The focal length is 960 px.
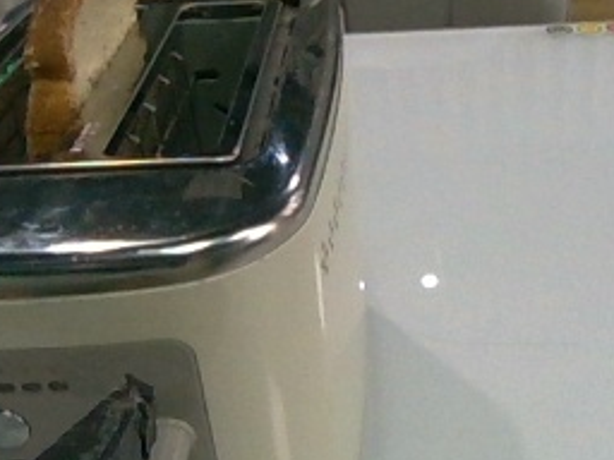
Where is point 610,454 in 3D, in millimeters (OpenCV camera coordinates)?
(141, 105, 435)

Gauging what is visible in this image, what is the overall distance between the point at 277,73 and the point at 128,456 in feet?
0.882

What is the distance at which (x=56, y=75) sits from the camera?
0.335 meters

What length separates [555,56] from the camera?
31.79 inches

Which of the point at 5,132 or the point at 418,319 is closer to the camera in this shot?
the point at 5,132

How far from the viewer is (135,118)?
13.82 inches

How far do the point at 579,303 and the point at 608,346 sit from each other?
0.039 meters

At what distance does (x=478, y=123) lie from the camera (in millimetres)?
719

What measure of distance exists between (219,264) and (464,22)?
0.820 m

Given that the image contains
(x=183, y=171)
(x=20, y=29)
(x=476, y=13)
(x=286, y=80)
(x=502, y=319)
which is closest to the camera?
(x=183, y=171)

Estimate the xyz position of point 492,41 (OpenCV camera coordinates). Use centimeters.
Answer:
(16.7, -17.0, 84.0)

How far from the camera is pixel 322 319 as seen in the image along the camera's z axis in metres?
0.310

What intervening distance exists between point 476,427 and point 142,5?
24.9cm

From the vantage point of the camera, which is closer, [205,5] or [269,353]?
[269,353]

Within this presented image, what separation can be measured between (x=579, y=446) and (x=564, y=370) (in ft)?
0.174

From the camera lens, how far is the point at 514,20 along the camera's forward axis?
0.973 meters

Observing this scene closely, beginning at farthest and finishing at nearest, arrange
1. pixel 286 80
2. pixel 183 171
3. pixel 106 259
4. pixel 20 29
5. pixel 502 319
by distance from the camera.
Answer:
pixel 502 319
pixel 20 29
pixel 286 80
pixel 183 171
pixel 106 259

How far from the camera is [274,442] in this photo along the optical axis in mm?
304

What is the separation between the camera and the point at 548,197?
0.623 metres

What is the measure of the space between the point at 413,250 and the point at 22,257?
351 millimetres

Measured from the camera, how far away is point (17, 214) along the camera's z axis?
27.8cm

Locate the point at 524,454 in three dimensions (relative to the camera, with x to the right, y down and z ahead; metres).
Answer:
(0.101, 0.104, 0.441)
